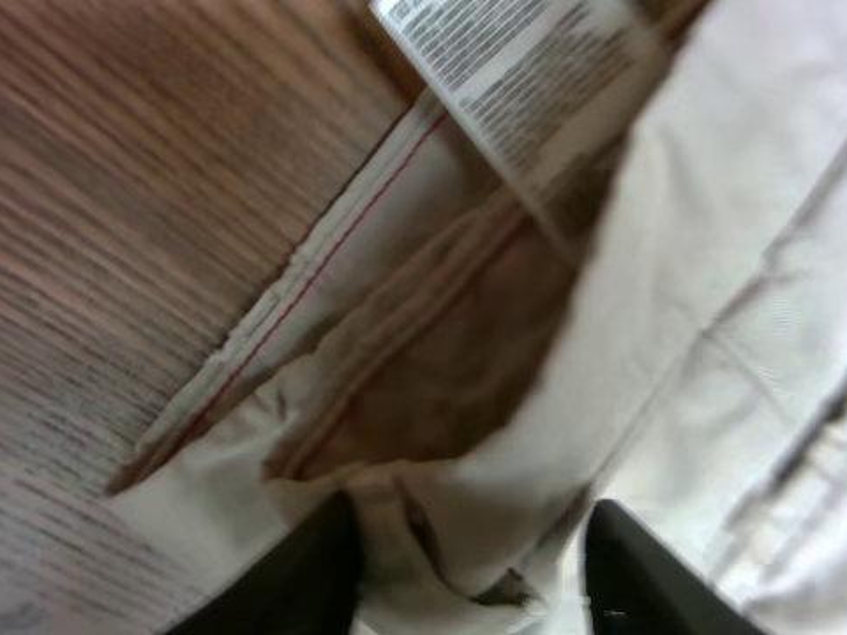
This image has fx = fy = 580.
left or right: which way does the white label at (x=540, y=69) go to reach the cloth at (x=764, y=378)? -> right
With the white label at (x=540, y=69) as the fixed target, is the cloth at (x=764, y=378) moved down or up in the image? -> up
